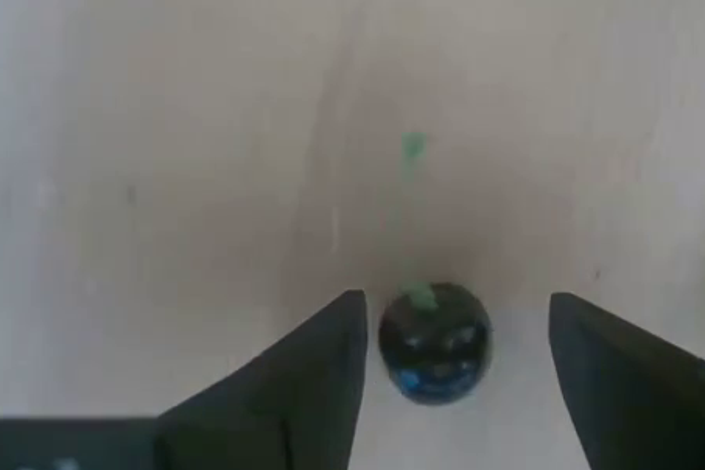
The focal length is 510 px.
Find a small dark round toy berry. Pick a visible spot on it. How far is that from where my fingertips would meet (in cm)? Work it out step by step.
Where the fingertips would meet: at (449, 322), depth ≈ 10.9 cm
Small dark round toy berry: at (434, 341), depth ≈ 10.2 cm
Ahead = object depth − fingertip depth = 10.2 − 10.9 = -0.7 cm
Right of the fingertips ≈ -0.4 cm
Down from the fingertips ≈ 0.3 cm
Straight-line distance = √(ahead² + right² + down²) = √((-0.7)² + (-0.4)² + 0.3²) = 0.9 cm
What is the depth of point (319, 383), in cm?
8.0
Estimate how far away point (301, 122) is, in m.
0.10
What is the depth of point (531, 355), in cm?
12.3
